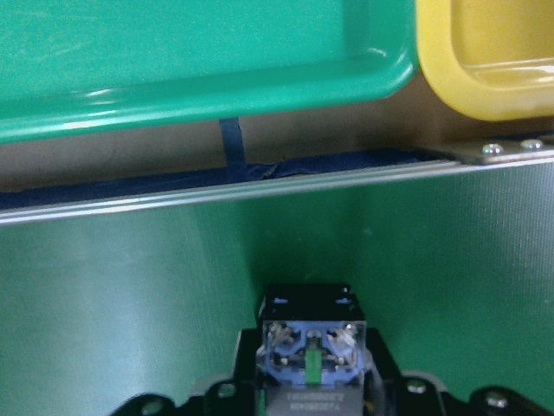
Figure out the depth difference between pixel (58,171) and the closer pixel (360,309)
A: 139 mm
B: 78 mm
B
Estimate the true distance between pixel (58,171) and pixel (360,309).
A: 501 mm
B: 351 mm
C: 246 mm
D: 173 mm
D
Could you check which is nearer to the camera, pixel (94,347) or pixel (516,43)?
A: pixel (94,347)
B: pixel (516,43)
A
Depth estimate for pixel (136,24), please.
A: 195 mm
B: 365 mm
A
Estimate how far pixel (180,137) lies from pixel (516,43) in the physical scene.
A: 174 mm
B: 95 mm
A
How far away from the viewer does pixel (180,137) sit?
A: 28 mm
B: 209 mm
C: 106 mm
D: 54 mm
B
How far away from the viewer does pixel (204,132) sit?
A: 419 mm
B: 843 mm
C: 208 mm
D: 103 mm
C
